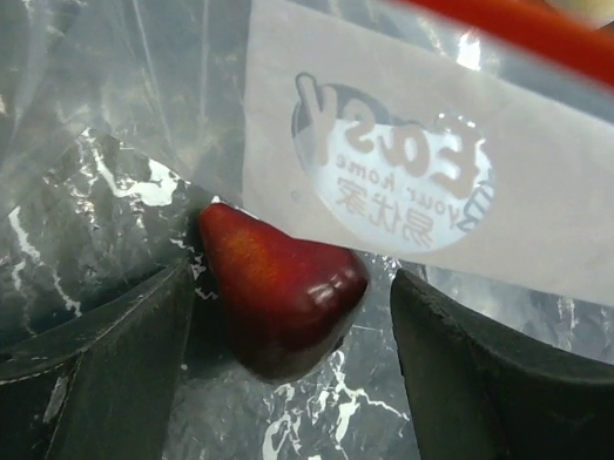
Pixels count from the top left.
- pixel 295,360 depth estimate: 14 cm
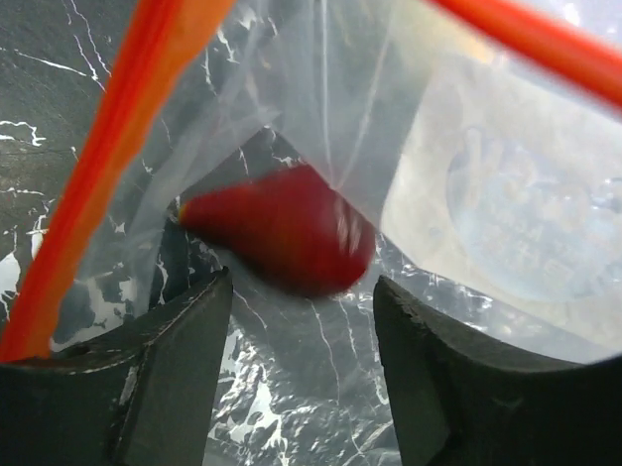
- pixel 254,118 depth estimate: 18 cm
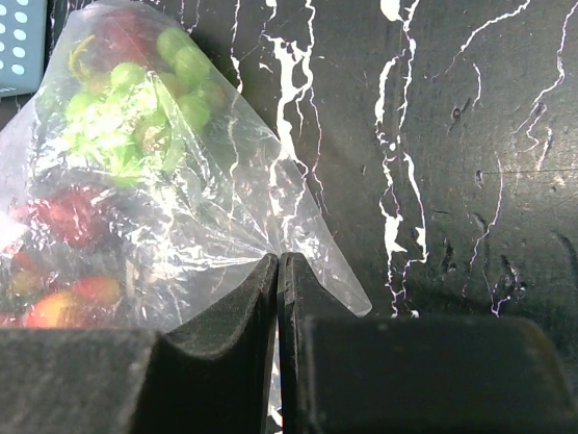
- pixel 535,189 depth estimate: 14 cm
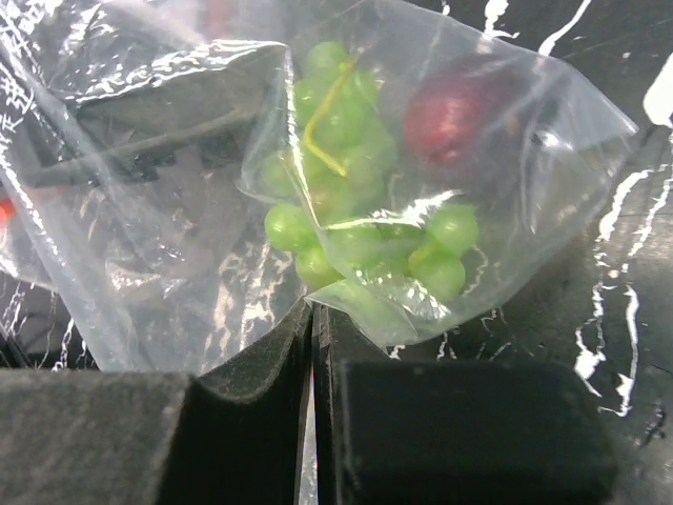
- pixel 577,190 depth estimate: 15 cm
